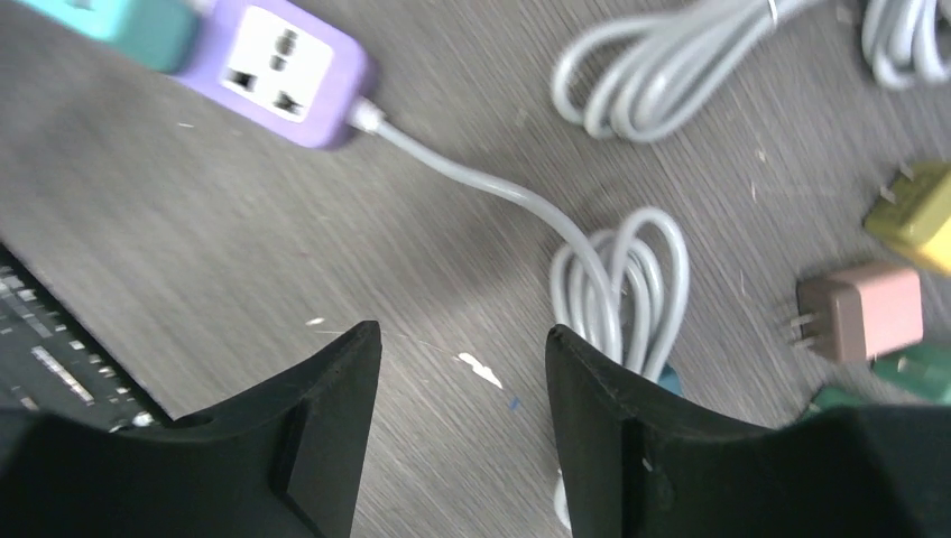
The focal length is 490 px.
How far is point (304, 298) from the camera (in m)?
0.245
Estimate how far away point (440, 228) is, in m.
0.240
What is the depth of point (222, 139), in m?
0.226
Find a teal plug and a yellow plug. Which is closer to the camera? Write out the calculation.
Teal plug: pixel (147, 28), depth ≈ 15.7 cm
Yellow plug: pixel (910, 218), depth ≈ 22.6 cm
Compare the depths: 15.7 < 22.6
Closer: teal plug
